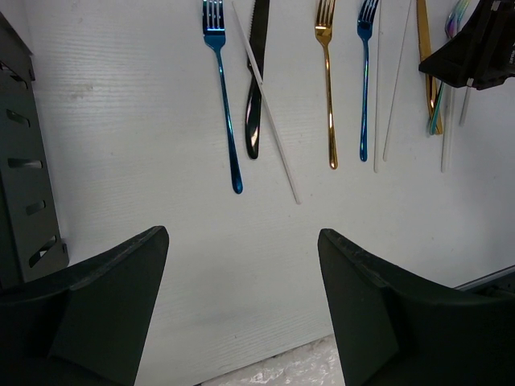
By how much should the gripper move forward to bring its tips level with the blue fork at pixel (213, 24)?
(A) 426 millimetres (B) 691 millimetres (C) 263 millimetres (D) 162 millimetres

C

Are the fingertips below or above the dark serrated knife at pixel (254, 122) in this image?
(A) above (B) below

B

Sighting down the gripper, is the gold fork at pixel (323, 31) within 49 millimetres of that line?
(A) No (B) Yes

A

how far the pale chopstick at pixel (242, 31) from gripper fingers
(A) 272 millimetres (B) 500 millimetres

A

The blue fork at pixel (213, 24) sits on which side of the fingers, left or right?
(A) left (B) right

A

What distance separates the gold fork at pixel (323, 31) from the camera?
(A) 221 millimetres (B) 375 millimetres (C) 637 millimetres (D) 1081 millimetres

B

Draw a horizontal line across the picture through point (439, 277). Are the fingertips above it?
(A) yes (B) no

A

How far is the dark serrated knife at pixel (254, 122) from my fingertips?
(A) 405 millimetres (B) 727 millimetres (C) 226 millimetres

C

